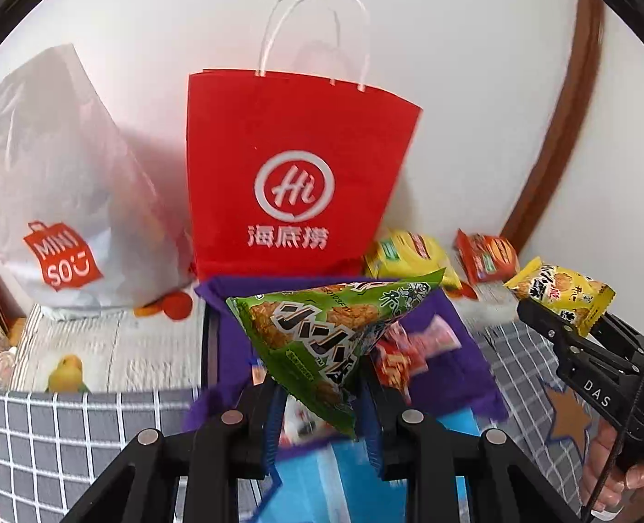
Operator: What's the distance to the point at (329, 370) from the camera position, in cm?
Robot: 8.7 cm
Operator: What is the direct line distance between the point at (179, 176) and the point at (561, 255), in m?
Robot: 0.788 m
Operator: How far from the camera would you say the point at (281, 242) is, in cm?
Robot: 33.8 cm
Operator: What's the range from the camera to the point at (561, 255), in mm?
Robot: 491 mm
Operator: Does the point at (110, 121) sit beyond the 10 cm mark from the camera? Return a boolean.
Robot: True
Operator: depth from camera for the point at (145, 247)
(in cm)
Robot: 27.2 cm
